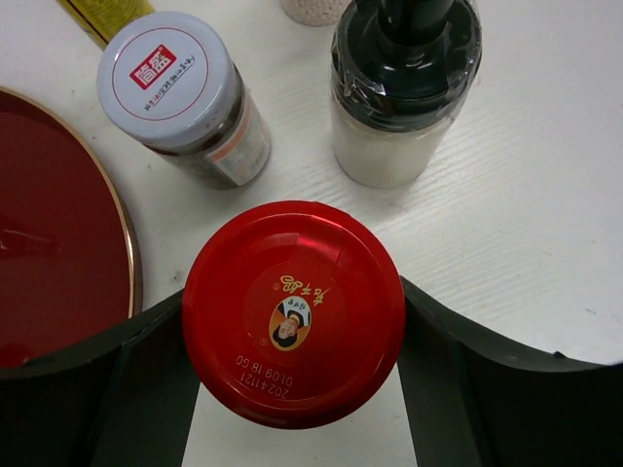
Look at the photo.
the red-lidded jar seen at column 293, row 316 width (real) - 2.5 inches
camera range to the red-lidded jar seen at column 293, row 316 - 4.3 inches
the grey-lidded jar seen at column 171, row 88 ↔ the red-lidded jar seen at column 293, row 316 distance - 4.7 inches
